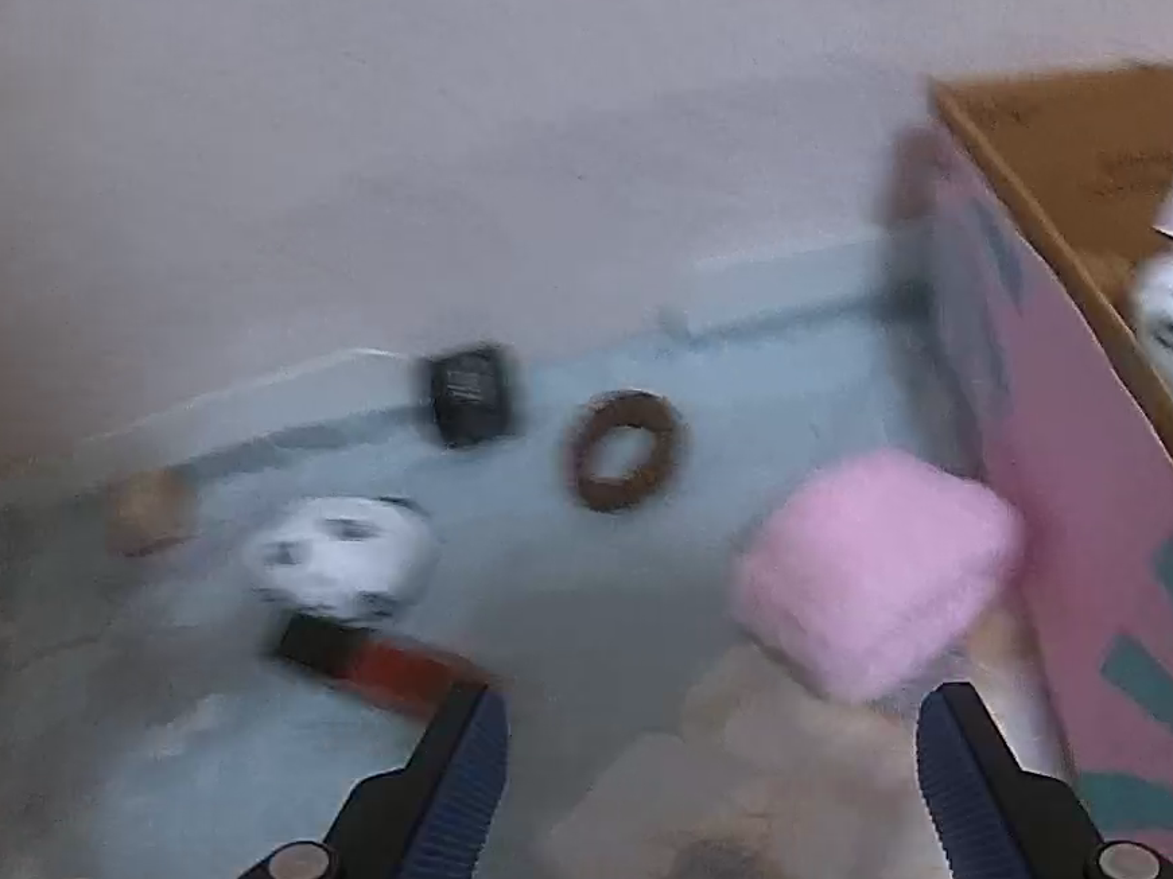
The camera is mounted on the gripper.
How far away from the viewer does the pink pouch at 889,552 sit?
20.1 cm
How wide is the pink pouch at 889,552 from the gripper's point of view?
5.7 cm
